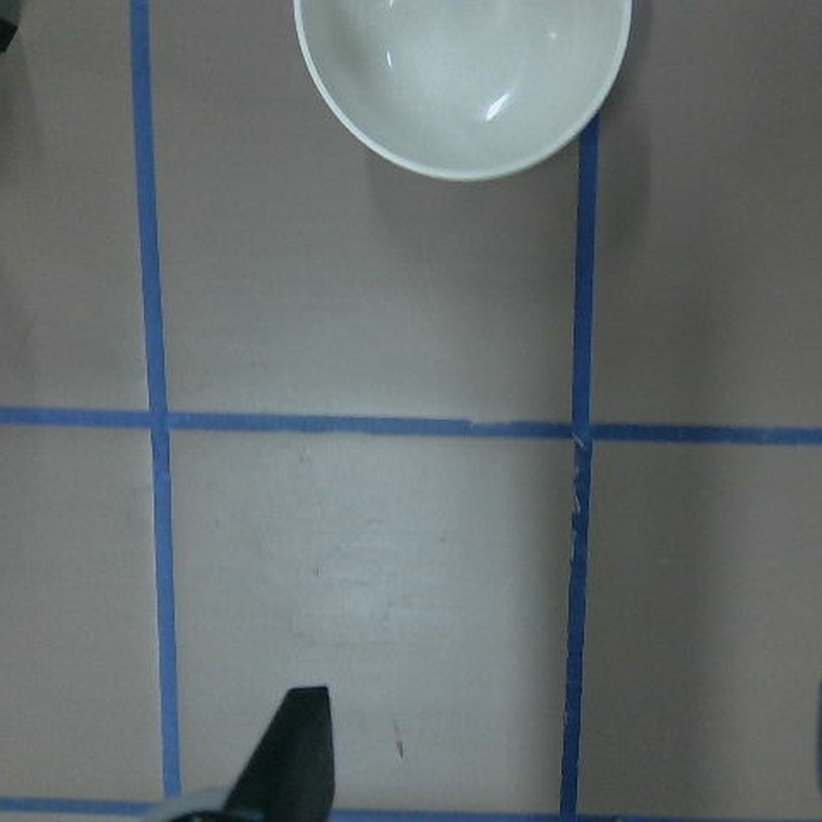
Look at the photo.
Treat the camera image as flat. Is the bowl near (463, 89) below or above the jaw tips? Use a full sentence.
The bowl near (463, 89) appears above the jaw tips in the camera image.
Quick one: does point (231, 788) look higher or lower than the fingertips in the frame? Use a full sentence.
Point (231, 788) is lower in the frame.
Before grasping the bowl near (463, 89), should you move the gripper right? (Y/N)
N
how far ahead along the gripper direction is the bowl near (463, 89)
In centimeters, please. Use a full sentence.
Measured along the approach axis, the fingertips are short of the bowl near (463, 89) by 28.4 cm.
